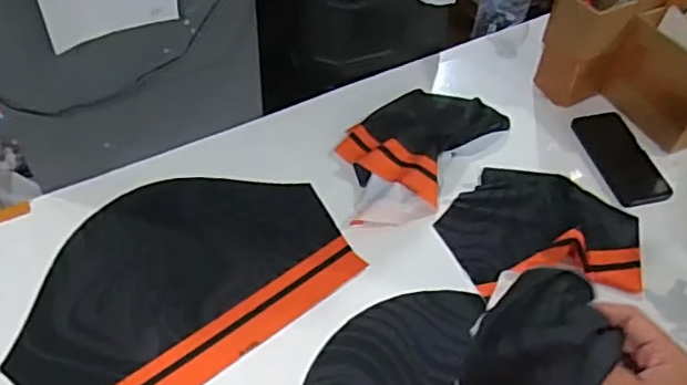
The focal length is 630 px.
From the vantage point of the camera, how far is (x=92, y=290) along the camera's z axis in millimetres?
741

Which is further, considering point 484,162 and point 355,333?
point 484,162

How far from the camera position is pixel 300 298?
0.764 metres

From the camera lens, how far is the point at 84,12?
0.677 metres

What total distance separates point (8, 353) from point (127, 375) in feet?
0.427

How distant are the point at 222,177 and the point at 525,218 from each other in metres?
0.421

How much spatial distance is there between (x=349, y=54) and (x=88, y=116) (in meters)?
0.386

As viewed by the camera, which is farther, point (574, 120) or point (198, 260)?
point (574, 120)

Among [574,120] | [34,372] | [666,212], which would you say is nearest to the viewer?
[34,372]

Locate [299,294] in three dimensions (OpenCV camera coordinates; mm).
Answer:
(-53, 124, 769)

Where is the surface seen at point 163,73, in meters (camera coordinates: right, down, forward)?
(-0.225, -0.149, 0.793)

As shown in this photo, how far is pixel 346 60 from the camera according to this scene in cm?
96.4

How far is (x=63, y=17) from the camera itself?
2.185 feet

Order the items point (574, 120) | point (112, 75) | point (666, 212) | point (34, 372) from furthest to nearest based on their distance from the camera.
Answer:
1. point (574, 120)
2. point (666, 212)
3. point (112, 75)
4. point (34, 372)

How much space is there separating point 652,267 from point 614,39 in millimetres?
340

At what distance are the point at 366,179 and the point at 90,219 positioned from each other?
364mm

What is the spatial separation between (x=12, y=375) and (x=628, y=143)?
0.861 m

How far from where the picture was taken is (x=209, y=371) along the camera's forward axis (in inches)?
27.58

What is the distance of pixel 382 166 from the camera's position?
33.97 inches

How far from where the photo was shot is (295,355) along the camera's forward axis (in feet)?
2.337

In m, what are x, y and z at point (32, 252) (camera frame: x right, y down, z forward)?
(-0.372, 0.072, 0.759)

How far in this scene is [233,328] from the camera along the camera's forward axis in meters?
0.743
